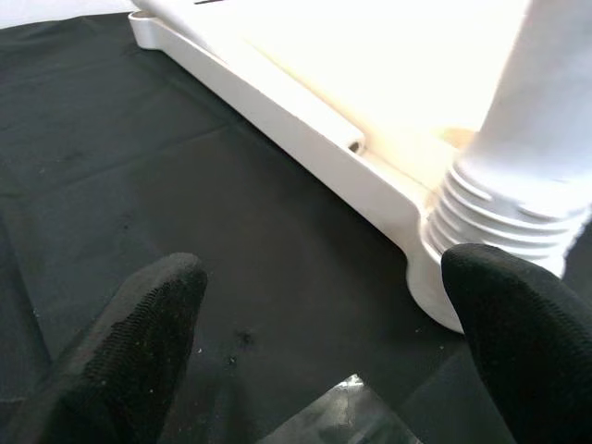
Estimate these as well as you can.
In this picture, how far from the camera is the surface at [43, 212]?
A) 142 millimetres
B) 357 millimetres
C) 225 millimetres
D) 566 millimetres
C
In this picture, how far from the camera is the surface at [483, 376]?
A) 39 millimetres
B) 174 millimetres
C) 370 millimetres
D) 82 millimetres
D
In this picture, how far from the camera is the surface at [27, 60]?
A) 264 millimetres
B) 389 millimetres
B
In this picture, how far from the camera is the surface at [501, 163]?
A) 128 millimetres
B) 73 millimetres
A
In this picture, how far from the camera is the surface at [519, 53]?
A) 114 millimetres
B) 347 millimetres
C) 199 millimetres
A
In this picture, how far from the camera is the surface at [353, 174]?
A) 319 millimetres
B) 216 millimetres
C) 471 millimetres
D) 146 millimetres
B
